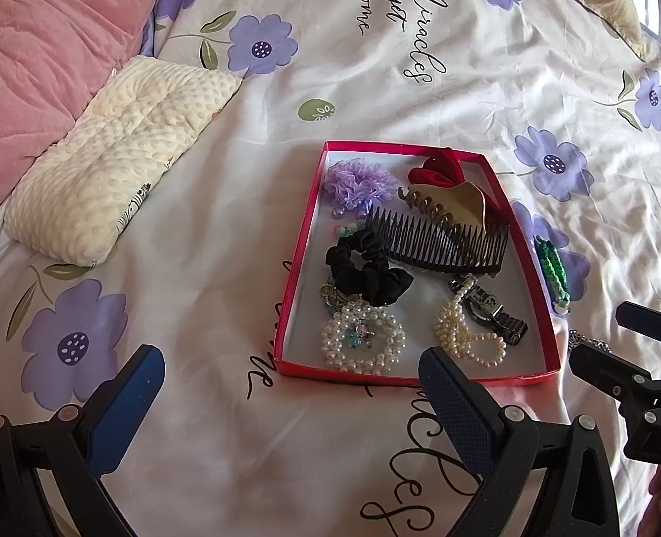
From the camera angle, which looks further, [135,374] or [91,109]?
[91,109]

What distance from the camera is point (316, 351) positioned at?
0.210 m

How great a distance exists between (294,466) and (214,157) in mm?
372

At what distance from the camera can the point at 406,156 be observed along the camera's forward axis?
0.366 metres

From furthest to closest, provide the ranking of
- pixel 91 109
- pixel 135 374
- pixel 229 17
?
pixel 229 17, pixel 91 109, pixel 135 374

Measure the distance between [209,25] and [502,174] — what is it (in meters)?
0.585

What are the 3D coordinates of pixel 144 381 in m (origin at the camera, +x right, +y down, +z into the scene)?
(-0.061, 0.039, 0.084)

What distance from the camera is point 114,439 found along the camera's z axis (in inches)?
2.32

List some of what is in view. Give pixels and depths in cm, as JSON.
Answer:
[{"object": "cream dotted pillow", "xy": [118, 159], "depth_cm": 29.3}]

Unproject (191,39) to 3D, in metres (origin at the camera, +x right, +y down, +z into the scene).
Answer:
(-0.264, -0.468, 0.441)

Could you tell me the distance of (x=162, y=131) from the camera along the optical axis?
35.9 cm

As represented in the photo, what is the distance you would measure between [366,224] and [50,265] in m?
0.375

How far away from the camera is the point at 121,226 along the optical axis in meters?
0.282

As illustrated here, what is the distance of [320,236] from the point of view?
0.948ft

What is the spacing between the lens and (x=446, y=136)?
1.297ft

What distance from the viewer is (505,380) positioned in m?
0.172

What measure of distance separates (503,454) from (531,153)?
19.40 inches

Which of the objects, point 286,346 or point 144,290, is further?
point 144,290
